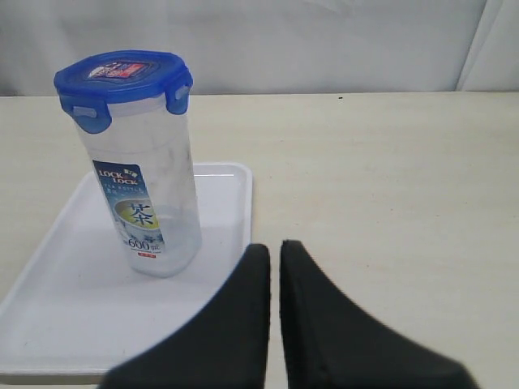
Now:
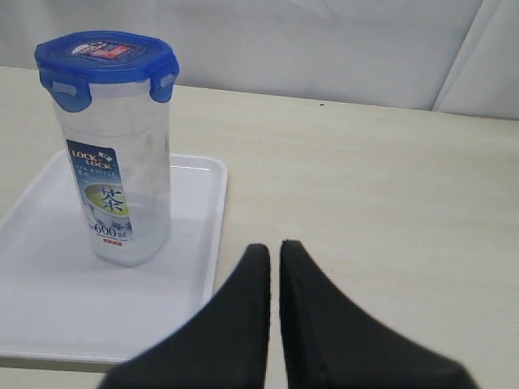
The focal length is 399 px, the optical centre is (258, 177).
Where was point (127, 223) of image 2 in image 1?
[159, 235]
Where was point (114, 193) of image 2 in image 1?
[143, 207]
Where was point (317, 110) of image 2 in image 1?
[336, 104]
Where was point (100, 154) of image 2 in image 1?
[125, 171]
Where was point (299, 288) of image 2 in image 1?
on the gripper
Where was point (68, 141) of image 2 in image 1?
[94, 162]
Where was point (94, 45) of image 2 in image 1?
[109, 66]
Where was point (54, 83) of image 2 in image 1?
[75, 107]
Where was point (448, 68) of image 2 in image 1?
[468, 45]
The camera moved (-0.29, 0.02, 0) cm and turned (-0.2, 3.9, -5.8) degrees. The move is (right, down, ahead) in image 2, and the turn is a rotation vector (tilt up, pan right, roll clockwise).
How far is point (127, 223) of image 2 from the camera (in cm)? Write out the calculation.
Same point in image 1: (159, 235)
Lens distortion: small
With the camera's turn undone = (159, 235) rotated by (0.2, -3.9, 5.8) degrees = (124, 223)
Parallax in x = 124 − 127 = -3 px, too small to triangulate
Estimated depth ≈ 31.1 cm
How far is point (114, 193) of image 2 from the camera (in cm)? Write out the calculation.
Same point in image 1: (143, 207)
Lens distortion: small
With the camera's turn undone = (143, 207) rotated by (0.2, -3.9, 5.8) degrees = (111, 193)
Parallax in x = 111 − 114 = -3 px, too small to triangulate
Estimated depth ≈ 28.8 cm
